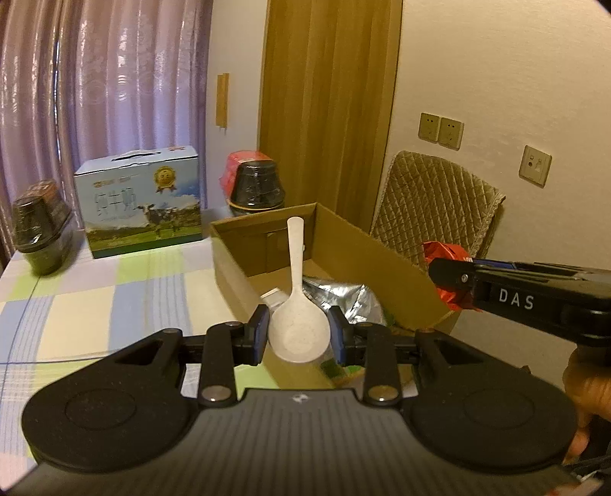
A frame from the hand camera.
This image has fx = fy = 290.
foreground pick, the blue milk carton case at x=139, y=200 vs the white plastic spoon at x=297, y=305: The white plastic spoon.
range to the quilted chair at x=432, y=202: 807 millimeters.
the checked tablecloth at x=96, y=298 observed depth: 427 millimeters.
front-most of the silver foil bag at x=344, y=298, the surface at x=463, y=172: The silver foil bag at x=344, y=298.
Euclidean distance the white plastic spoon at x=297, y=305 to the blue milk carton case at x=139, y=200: 503 millimeters.
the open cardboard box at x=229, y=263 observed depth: 381 millimeters.
